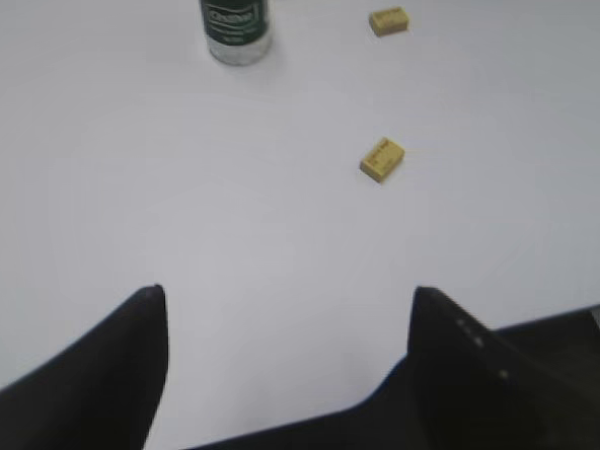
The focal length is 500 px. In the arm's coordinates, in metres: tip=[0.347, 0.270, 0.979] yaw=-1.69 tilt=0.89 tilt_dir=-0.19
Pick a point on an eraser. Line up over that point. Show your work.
Eraser: pixel (382, 159)
Going straight down, the gripper lands at: (248, 418)
Error right in the image: about 0.091 m
Error up in the image: about 0.177 m
Image right, in the arm's axes = (cos(yaw), sin(yaw)) = (cos(-1.69), sin(-1.69)) = (-0.119, -0.993)
Image up, in the arm's axes = (-sin(yaw), cos(yaw)) = (0.993, -0.119)
Move = error right * image right + error up * image up = 0.091 * (-0.119, -0.993) + 0.177 * (0.993, -0.119) = (0.165, -0.111) m
New position = tip + move = (0.347, 0.270) + (0.165, -0.111) = (0.512, 0.159) m
Length of the move = sqrt(0.165^2 + (-0.111)^2) = 0.199 m
Lined up before the move (within 0.02 m)? 0.199 >= 0.02, so no
